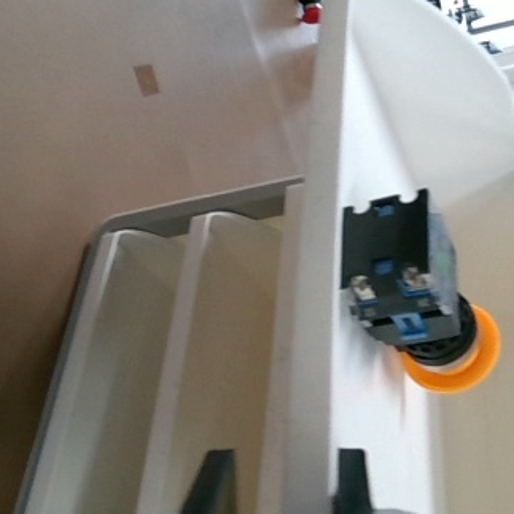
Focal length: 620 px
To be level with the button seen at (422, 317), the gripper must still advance 4.7 centimetres.
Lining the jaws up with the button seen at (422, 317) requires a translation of 4.4 centimetres right and 3.6 centimetres up.
